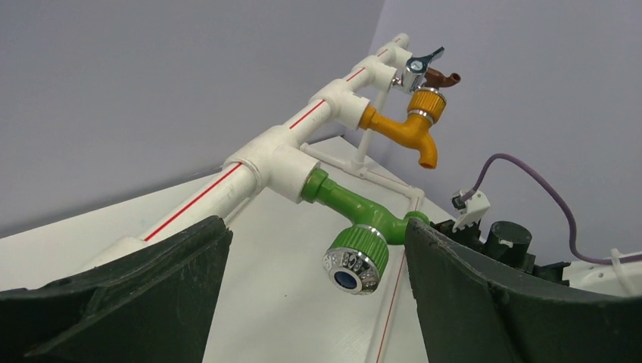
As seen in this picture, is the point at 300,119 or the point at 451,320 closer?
the point at 451,320

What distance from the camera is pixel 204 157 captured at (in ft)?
2.54

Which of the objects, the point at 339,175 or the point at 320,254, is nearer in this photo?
the point at 320,254

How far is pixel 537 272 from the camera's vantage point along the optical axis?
49.4 centimetres

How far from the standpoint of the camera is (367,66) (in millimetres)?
461

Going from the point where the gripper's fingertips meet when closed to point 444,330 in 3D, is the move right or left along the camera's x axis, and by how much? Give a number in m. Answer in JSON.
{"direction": "right", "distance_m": 0.040}

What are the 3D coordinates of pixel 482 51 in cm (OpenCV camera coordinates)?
(36.3, -30.9, 75.3)

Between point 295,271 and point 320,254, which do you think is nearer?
point 295,271

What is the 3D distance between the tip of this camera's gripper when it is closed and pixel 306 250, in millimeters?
553

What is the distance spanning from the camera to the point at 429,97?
1.166ft

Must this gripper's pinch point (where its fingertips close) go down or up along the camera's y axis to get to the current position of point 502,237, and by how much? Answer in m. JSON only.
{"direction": "down", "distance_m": 0.060}

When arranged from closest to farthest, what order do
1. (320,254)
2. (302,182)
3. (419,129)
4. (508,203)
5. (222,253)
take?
(222,253)
(302,182)
(419,129)
(320,254)
(508,203)

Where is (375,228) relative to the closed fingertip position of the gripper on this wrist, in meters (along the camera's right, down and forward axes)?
(0.039, 0.013, 0.074)

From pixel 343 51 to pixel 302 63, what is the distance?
5.65 inches

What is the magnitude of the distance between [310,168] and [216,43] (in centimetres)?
51.5

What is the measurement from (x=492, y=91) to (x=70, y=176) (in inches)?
35.19

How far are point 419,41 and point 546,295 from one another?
2.987 feet

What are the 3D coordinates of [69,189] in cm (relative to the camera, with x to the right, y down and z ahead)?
(-47.3, 0.7, 60.0)

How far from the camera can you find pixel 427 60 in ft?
1.44

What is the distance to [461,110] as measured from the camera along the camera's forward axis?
82.8 cm

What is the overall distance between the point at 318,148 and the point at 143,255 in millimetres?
925

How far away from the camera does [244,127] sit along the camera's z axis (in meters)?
0.81

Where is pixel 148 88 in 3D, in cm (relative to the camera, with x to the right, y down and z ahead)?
(-32.4, -17.8, 59.5)

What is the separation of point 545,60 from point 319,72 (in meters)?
0.52

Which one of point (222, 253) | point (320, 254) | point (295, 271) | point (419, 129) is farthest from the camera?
point (320, 254)

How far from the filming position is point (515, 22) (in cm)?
69.0

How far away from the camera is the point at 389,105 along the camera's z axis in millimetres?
982
